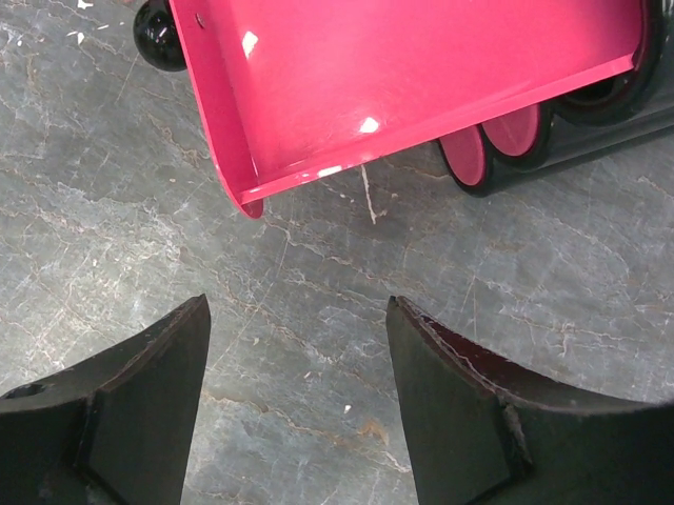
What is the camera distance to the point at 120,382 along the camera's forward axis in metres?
0.077

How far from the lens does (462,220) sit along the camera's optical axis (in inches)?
12.28

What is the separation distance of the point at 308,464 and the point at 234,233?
15.6cm

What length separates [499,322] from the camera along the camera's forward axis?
0.307m

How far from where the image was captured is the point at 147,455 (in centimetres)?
8.7

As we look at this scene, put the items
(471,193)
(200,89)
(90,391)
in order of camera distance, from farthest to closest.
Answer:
(471,193) > (200,89) > (90,391)

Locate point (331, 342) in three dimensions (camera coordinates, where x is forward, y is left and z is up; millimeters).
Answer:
(296, 4, -58)

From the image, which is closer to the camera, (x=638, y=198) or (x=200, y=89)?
(x=200, y=89)

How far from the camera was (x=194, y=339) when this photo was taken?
12.5 centimetres

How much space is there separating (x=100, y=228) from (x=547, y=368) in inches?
12.13

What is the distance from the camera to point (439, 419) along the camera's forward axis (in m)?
0.095

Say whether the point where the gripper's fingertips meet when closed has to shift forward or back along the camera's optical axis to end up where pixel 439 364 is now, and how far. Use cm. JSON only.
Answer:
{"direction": "back", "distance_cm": 5.5}

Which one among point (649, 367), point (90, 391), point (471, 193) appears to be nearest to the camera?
point (90, 391)

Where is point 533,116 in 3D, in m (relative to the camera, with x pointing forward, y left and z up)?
(0.203, -0.085, 0.059)

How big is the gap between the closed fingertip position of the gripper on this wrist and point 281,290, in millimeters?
150

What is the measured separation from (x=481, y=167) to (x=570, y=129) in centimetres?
6.8

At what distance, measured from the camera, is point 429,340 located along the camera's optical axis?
0.105 metres

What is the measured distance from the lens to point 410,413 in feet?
0.396

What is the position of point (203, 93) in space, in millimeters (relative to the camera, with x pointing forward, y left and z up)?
(168, 50, 60)

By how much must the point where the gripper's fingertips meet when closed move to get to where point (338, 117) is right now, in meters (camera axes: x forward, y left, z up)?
(0.041, -0.014, 0.074)

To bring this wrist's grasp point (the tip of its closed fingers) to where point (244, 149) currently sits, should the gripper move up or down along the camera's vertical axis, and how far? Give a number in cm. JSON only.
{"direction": "up", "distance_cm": 6.0}

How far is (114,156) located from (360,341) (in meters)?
0.206

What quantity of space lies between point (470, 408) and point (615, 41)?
14.0 cm

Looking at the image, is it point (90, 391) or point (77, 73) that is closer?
point (90, 391)

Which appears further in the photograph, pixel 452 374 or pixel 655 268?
pixel 655 268

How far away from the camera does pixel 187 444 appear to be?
0.117 metres

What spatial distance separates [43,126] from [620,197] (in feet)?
1.300
